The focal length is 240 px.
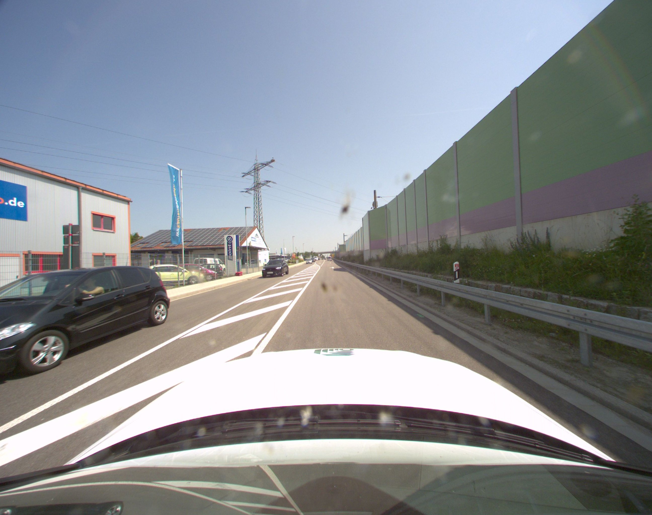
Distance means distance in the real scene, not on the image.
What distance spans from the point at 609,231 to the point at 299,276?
736 inches

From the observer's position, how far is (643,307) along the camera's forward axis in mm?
3808

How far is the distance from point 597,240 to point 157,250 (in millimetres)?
48802

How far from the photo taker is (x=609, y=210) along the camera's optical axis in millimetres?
5611

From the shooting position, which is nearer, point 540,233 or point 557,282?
point 557,282

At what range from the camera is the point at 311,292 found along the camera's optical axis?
10.8 m

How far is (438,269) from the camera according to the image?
11.5 meters

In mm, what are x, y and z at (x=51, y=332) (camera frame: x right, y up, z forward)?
(-4918, -1333, 4295)

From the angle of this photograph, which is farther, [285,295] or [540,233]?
[285,295]

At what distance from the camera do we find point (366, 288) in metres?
11.7

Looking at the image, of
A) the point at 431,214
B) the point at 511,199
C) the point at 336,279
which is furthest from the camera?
the point at 336,279

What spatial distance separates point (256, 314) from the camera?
683 cm

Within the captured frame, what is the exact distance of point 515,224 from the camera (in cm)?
846

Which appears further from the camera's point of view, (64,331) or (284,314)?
(284,314)

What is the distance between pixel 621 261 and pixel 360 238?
139 feet

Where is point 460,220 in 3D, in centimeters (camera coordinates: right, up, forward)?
(630, 173, 1185)

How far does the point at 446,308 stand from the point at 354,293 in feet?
13.2

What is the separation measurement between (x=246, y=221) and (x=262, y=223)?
1715 inches

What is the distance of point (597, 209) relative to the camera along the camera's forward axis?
587cm

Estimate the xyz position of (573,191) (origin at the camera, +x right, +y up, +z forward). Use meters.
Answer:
(6.39, 1.68, 6.43)

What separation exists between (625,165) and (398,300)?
244 inches

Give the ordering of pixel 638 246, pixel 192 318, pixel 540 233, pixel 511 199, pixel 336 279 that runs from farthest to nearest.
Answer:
1. pixel 336 279
2. pixel 511 199
3. pixel 540 233
4. pixel 192 318
5. pixel 638 246

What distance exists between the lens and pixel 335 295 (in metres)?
9.90
